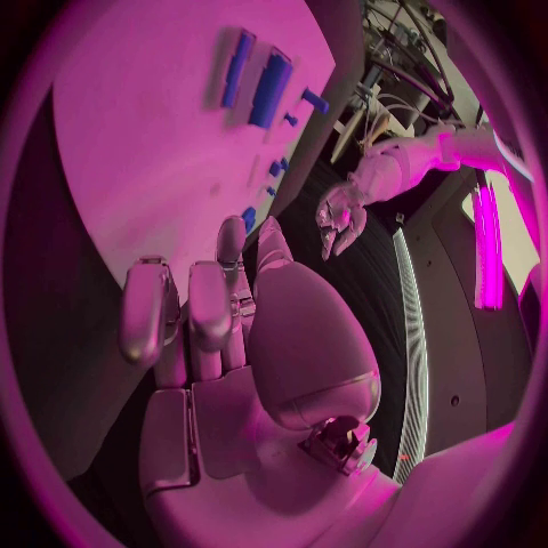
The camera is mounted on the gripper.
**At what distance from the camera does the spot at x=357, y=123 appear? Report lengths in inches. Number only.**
42.6

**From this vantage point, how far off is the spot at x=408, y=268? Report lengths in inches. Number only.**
72.9

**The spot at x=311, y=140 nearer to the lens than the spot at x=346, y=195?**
no

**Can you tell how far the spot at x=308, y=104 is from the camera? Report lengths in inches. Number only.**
8.4

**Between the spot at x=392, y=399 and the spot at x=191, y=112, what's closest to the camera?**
spot at x=191, y=112

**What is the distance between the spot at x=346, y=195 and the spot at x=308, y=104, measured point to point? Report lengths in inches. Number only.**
8.0

